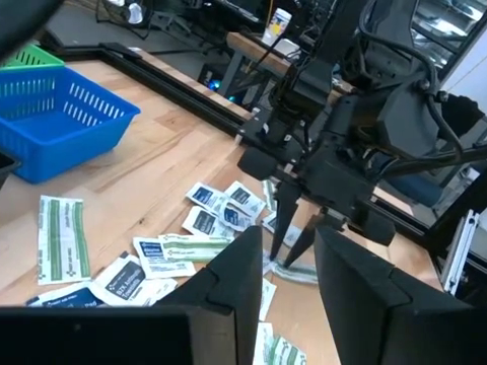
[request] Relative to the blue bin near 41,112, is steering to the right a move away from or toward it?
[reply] Away from
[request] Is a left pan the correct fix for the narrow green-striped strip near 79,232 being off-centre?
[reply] Yes
